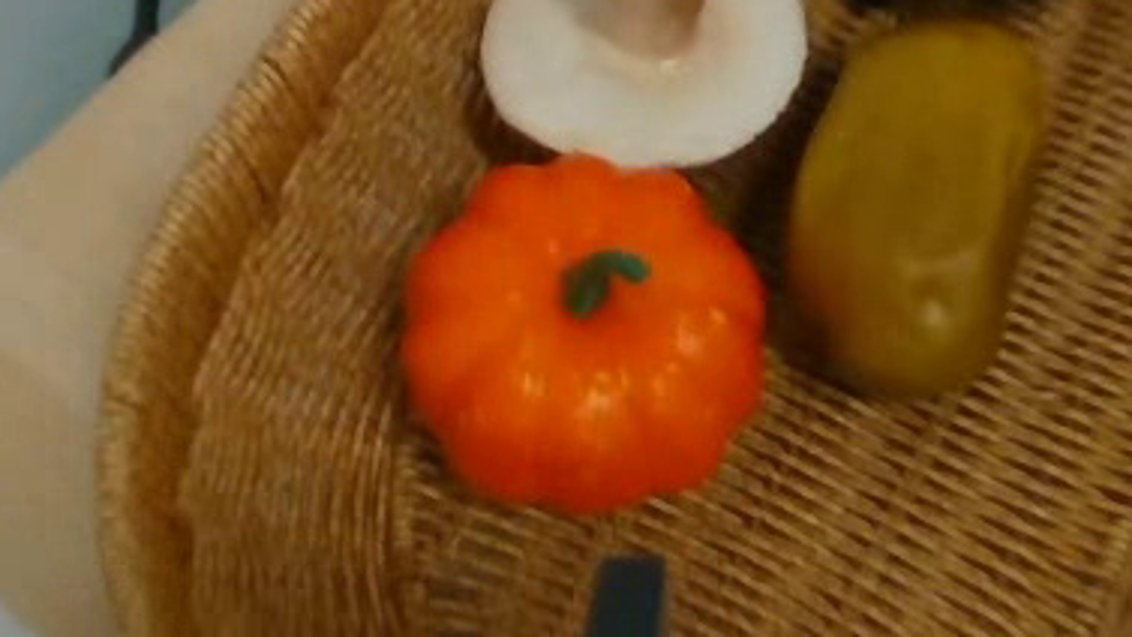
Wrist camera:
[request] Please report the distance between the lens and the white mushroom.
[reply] 422 millimeters
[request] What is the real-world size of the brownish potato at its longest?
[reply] 91 millimeters
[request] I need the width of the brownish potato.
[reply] 54 millimeters
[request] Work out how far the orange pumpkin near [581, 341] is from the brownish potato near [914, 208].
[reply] 81 millimeters
